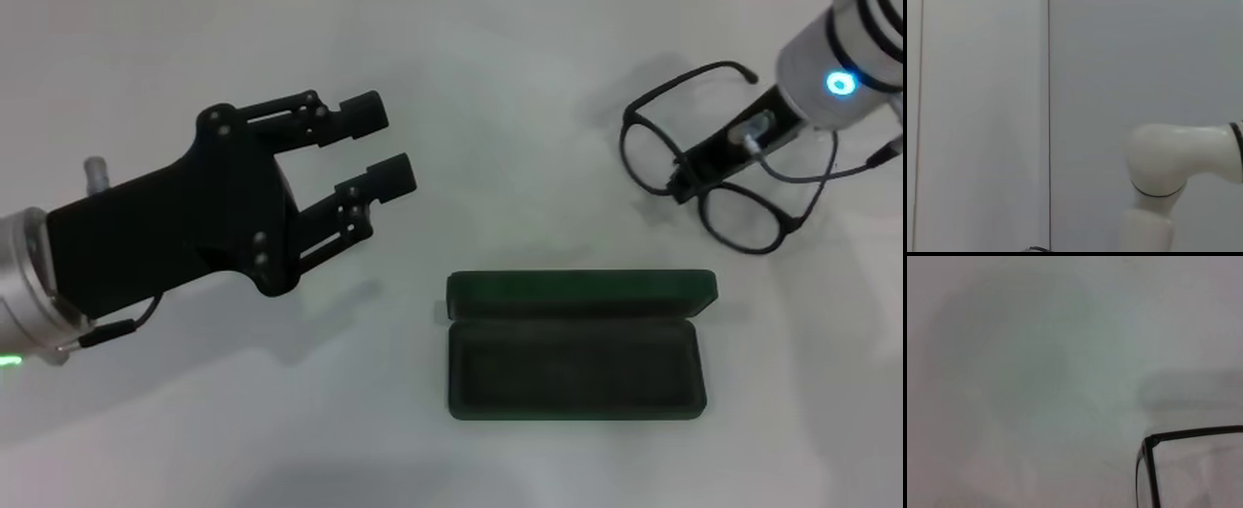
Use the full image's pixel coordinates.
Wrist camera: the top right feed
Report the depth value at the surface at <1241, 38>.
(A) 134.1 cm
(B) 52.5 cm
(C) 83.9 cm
C
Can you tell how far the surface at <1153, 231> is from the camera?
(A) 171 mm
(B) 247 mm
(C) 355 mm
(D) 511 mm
D
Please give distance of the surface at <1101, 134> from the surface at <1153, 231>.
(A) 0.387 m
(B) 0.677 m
A
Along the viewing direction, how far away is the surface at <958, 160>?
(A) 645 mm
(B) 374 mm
A
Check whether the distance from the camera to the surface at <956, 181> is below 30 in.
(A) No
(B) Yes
B
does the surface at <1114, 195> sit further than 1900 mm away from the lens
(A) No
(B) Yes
A
